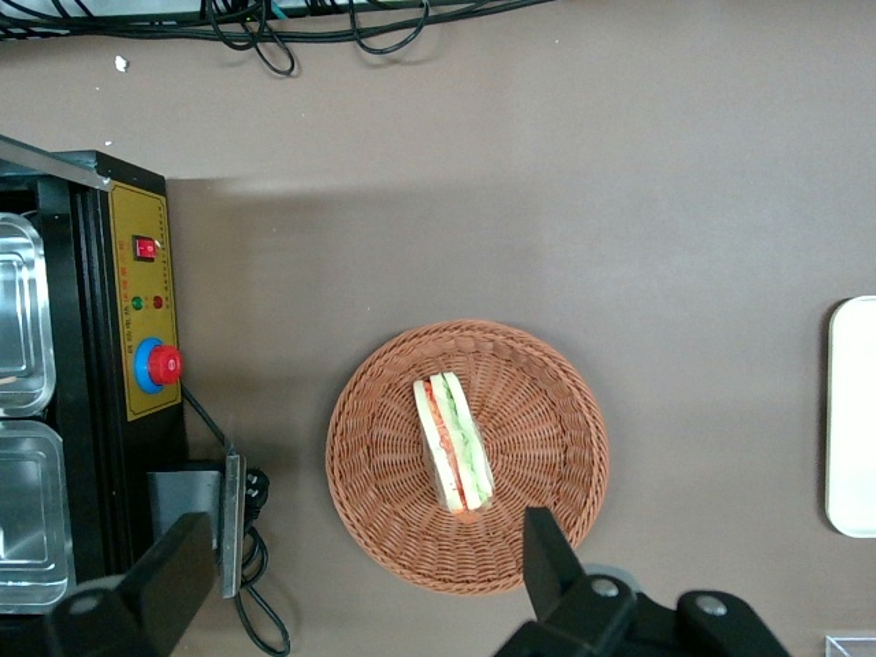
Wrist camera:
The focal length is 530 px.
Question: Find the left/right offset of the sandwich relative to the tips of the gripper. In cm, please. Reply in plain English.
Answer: 2.6 centimeters right to line up with the sandwich.

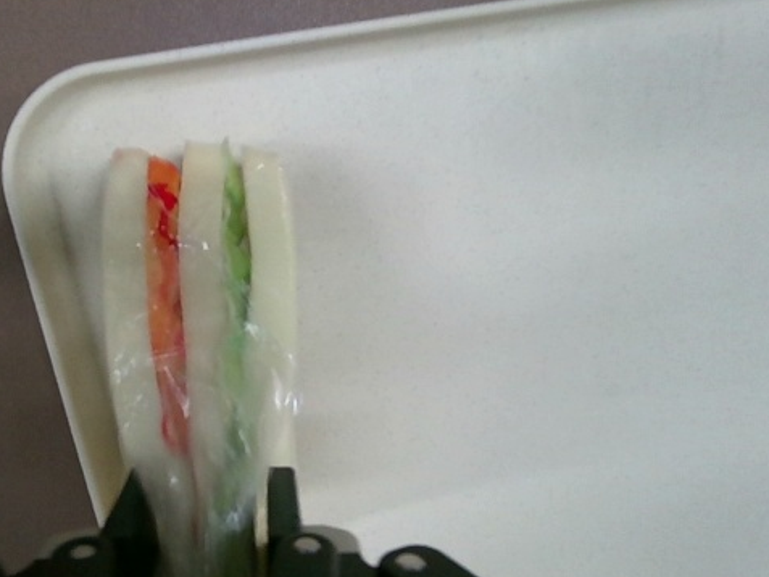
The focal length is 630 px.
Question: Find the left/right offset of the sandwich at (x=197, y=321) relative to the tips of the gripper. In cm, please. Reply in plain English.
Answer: 1.1 centimeters left to line up with the sandwich at (x=197, y=321).

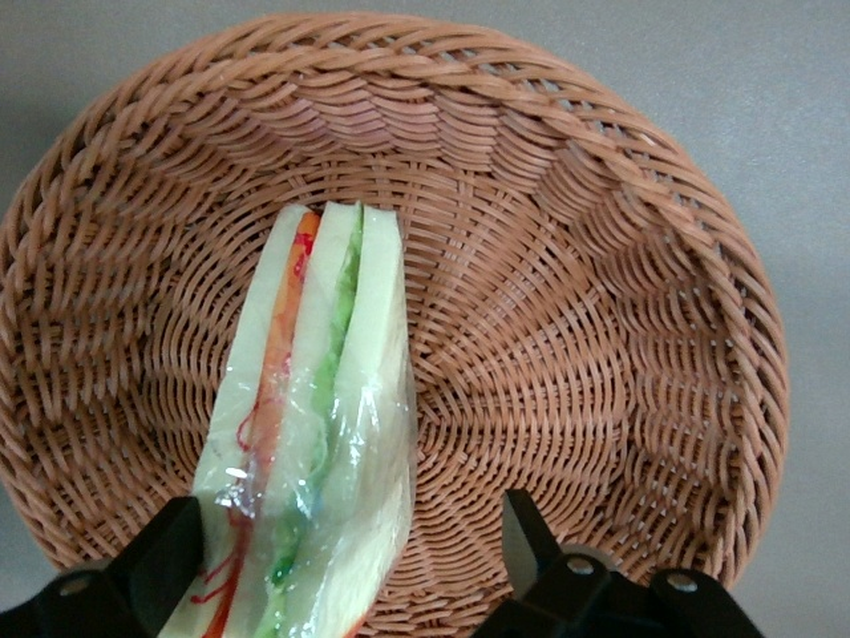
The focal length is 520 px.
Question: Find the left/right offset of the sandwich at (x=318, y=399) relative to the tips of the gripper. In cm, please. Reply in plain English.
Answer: 2.0 centimeters left to line up with the sandwich at (x=318, y=399).

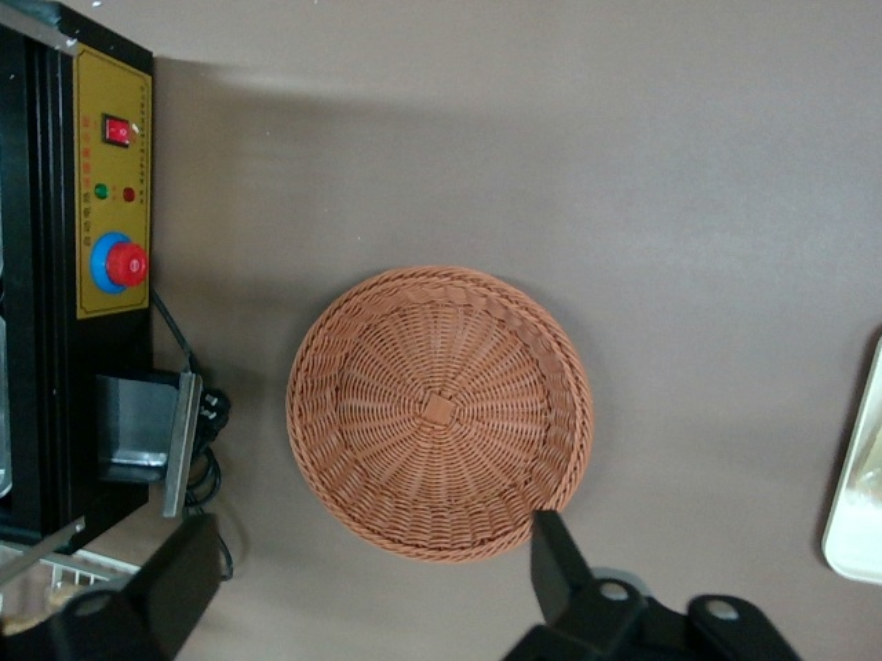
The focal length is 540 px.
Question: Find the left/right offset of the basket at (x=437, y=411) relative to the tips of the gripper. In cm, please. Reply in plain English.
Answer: 0.7 centimeters right to line up with the basket at (x=437, y=411).

